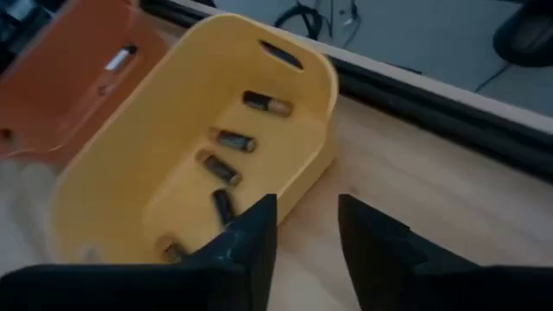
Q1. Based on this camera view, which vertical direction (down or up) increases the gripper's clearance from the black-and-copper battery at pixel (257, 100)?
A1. Down.

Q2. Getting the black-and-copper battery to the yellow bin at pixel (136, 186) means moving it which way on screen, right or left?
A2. Left.

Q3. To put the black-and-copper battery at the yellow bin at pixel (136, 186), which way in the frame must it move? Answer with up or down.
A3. Down.

